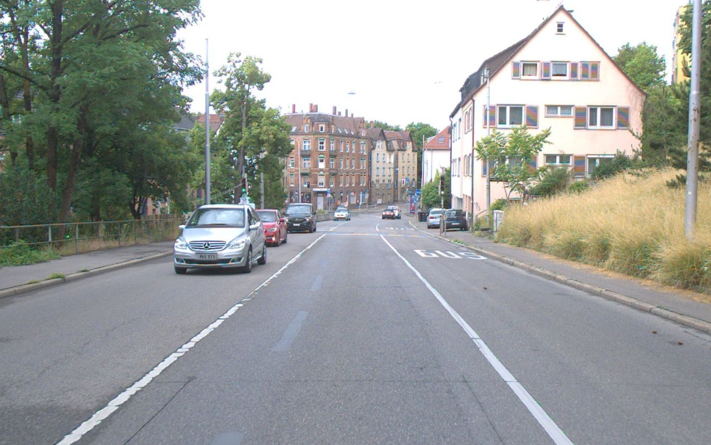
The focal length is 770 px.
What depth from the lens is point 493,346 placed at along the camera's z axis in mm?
8736

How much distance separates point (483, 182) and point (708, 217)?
32.7 meters

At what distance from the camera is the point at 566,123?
47627 millimetres

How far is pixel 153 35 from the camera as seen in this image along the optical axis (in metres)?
28.0

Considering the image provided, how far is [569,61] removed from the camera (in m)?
47.4

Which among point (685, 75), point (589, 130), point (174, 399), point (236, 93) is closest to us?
point (174, 399)

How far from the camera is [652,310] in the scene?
12064 mm

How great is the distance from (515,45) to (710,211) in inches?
1463

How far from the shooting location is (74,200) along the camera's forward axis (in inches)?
1320

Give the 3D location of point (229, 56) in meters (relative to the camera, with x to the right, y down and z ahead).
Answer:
(-10.07, -12.68, 61.77)

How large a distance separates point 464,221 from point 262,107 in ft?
70.4

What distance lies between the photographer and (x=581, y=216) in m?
23.9

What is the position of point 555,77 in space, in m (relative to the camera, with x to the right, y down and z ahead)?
(12.56, -8.67, 47.57)

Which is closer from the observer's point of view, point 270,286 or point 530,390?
point 530,390

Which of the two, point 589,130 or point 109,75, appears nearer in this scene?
point 109,75

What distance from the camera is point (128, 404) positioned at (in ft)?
20.3

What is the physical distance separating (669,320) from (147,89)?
2439 centimetres

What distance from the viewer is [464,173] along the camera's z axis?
57.9 meters

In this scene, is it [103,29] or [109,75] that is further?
[103,29]

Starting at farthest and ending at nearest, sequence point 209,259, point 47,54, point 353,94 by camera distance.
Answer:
1. point 353,94
2. point 47,54
3. point 209,259

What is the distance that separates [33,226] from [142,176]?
1644 cm

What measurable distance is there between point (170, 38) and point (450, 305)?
22.2 metres

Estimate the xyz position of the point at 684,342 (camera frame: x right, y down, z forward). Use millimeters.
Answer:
(3978, 1379, 9126)
